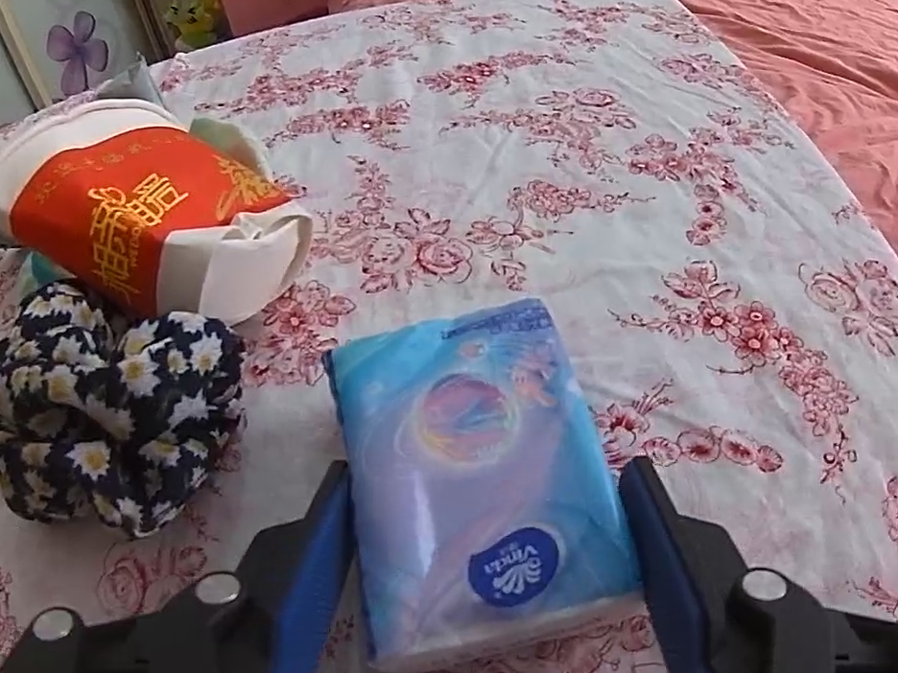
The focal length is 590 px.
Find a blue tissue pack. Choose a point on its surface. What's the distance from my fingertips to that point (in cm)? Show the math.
Where the fingertips would meet: at (498, 497), depth ≈ 12.9 cm
Blue tissue pack: at (488, 519), depth ≈ 10.4 cm
Forward = object depth − fingertip depth = 10.4 − 12.9 = -2.5 cm
Right of the fingertips ≈ -0.2 cm
Down from the fingertips ≈ -0.3 cm
Distance = √(forward² + right² + down²) = √((-2.5)² + (-0.2)² + (-0.3)²) = 2.5 cm
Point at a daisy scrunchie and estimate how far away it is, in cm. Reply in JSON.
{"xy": [110, 419], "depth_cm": 10.1}
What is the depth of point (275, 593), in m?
0.08
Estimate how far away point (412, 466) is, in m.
0.11
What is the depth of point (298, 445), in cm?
14.1
